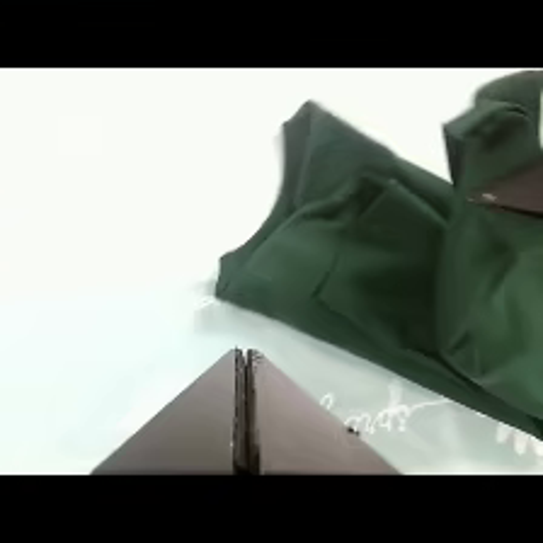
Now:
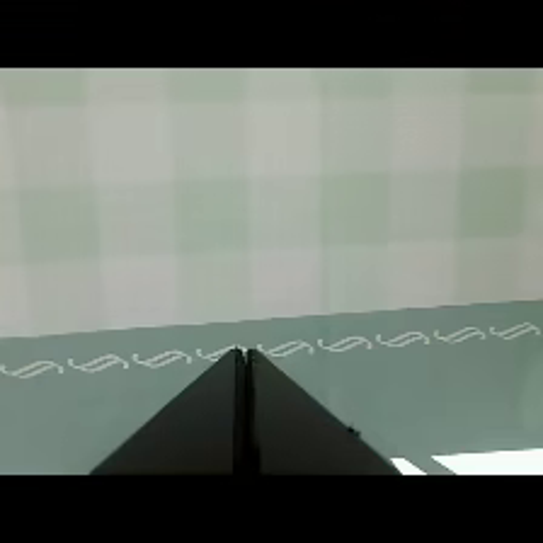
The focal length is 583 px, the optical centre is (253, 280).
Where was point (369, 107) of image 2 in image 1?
[272, 145]
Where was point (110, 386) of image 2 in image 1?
[121, 329]
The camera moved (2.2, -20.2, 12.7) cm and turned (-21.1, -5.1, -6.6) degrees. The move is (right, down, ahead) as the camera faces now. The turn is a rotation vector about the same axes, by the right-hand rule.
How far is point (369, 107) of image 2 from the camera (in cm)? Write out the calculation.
Same point in image 1: (272, 145)
Lens distortion: small
With the camera's turn undone = (272, 145) rotated by (21.1, 5.1, 6.6) degrees = (365, -110)
Disparity in y = -110 − 107 = -217 px
Pixels from centre = -110 − 280 = -390 px
Depth = (focal length × move down − pixels from centre × move ahead) / disparity = (583 × (-20.2) − (-390) × 12.7) / (-217) = (-11776.6 − (-4953)) / (-217) = -6823.6 / (-217) = 31.4 cm
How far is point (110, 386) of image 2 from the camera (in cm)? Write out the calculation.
Same point in image 1: (121, 329)
Lens distortion: small
With the camera's turn undone = (121, 329) rotated by (21.1, 5.1, 6.6) degrees = (179, 98)
Disparity in y = 98 − 386 = -288 px
Pixels from centre = 98 − 280 = -182 px
Depth = (focal length × move down − pixels from centre × move ahead) / disparity = (583 × (-20.2) − (-182) × 12.7) / (-288) = (-11776.6 − (-2311.4)) / (-288) = -9465.2 / (-288) = 32.9 cm
